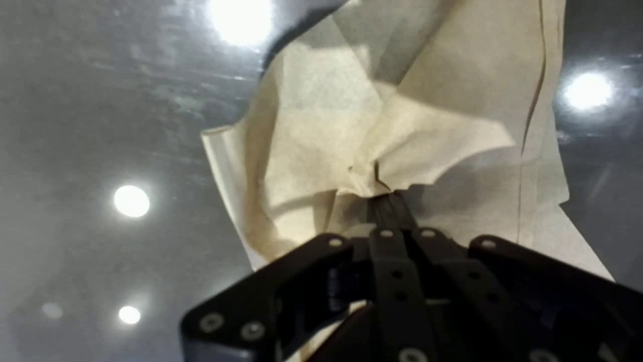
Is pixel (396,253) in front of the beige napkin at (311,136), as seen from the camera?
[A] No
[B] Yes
B
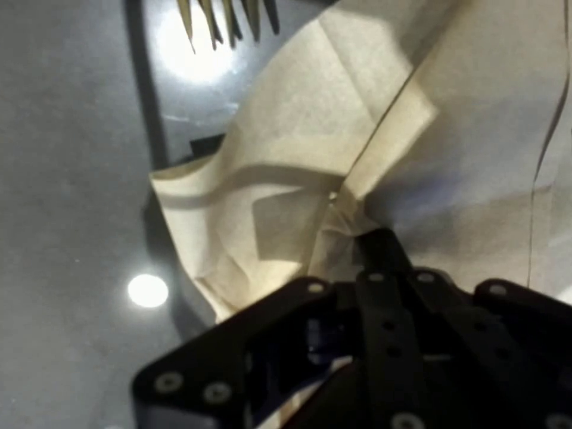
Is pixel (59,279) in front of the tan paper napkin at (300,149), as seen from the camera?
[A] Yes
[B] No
B
